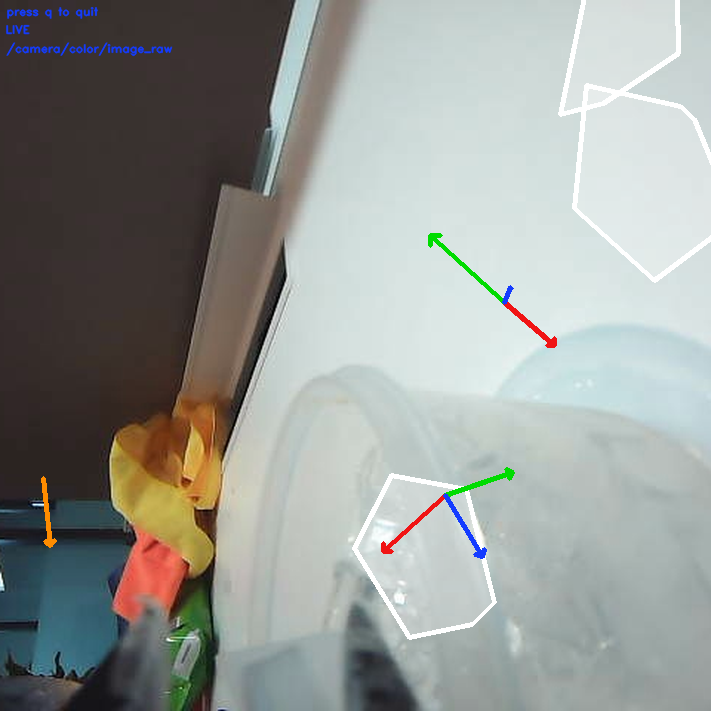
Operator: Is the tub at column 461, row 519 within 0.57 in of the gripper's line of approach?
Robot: Nope.
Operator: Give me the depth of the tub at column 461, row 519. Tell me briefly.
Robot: About 4 in from the camera.
